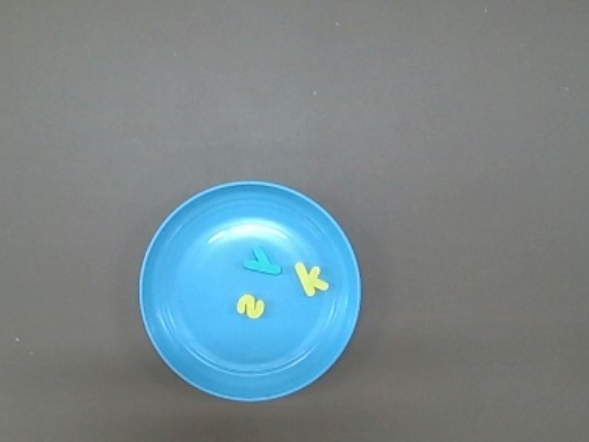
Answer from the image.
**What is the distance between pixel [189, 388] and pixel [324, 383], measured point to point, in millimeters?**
Estimated: 127 millimeters.

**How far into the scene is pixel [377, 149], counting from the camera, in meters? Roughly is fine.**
Somewhere near 0.56 meters.

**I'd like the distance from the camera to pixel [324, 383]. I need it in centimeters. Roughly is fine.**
56 centimeters from the camera.

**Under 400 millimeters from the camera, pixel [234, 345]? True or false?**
False

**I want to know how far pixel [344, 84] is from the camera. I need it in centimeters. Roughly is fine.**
The camera is 56 centimeters from pixel [344, 84].

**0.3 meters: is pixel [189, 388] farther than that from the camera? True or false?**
True

